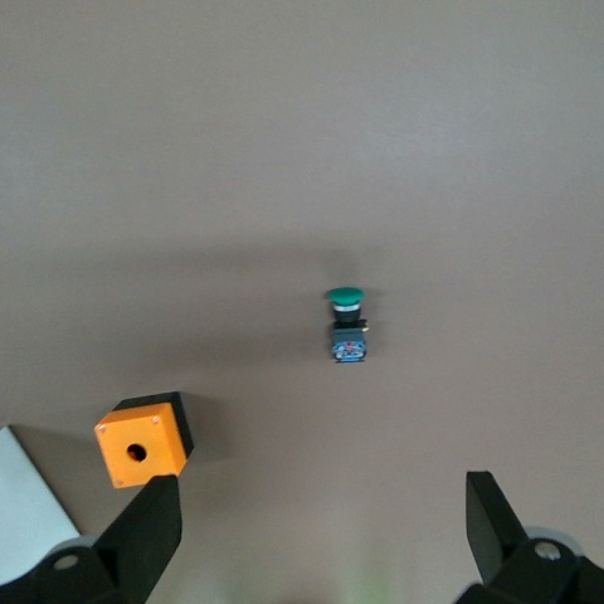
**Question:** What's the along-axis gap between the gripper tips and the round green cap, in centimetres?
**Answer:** 37 centimeters

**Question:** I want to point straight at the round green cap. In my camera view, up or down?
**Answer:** Up

